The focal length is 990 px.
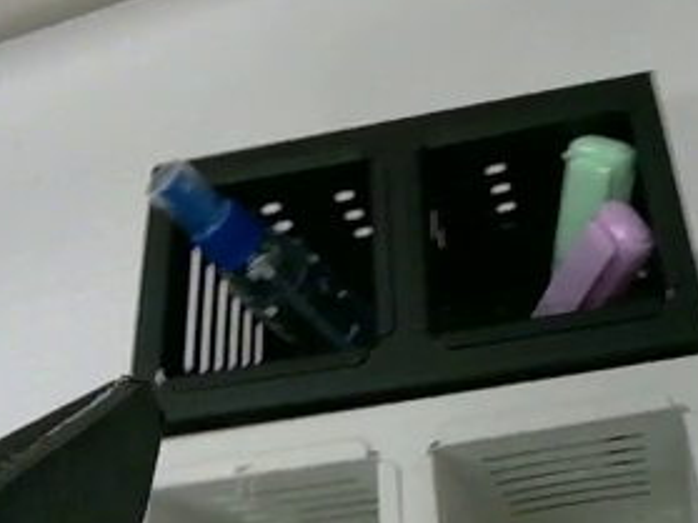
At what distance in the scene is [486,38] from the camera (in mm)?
532

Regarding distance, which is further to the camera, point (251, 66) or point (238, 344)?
point (251, 66)

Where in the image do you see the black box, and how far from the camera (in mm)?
(399, 181), 340 mm

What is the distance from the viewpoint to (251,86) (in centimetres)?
56.4

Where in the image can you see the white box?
(399, 481)

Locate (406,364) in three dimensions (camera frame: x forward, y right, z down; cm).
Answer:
(30.4, 1.8, 3.2)

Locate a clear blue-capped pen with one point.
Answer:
[251, 261]

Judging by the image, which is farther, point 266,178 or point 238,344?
point 238,344

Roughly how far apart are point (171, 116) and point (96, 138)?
0.046 m

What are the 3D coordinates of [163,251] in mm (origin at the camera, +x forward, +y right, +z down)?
(357, -65, -3)

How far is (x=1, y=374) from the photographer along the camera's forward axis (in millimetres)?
512

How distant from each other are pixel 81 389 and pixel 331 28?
9.50 inches

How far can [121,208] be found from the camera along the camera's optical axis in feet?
1.789

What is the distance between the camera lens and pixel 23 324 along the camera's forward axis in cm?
52.5

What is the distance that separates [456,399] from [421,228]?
0.206 feet

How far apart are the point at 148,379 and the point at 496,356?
0.378 feet

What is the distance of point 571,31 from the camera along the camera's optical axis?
518mm

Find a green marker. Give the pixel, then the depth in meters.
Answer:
[591,181], 0.326 meters

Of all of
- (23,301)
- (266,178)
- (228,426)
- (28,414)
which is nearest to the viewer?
(228,426)

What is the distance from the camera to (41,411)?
19.48 inches

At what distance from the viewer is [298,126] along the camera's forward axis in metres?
0.538
